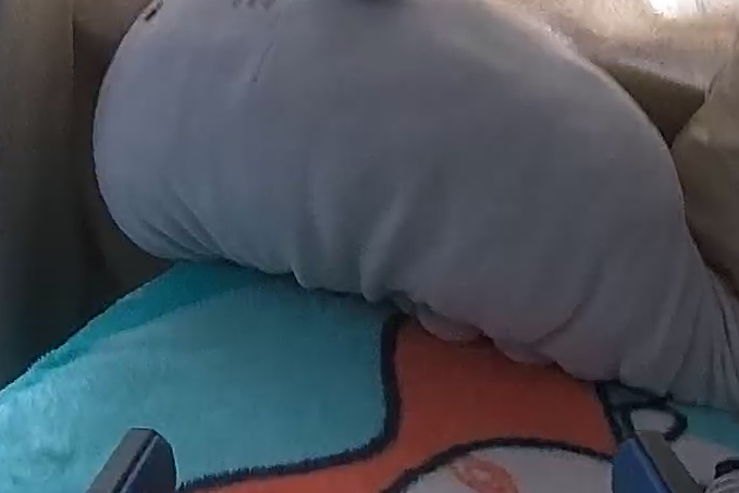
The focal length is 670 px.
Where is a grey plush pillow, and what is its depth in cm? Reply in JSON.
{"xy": [346, 121], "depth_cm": 31.2}
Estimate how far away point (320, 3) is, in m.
0.317
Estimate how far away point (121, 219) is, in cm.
41.3
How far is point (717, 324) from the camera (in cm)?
33.6
